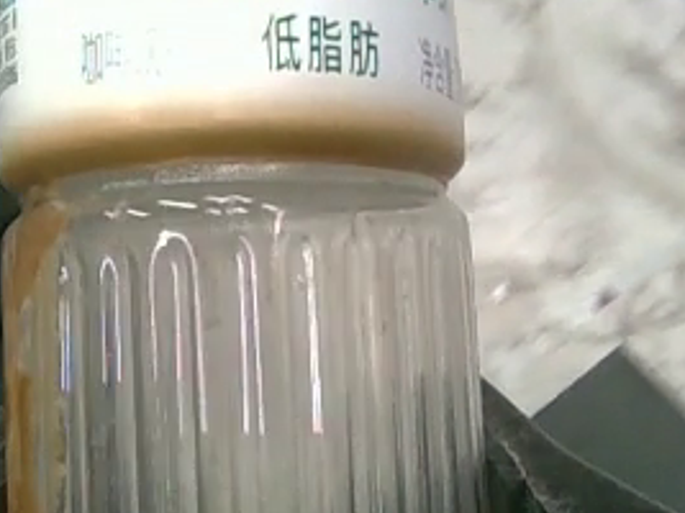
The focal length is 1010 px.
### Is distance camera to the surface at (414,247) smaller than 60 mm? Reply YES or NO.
NO

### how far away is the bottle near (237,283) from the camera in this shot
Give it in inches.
around 3.5 in

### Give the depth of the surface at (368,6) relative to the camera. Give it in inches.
around 3.8 in

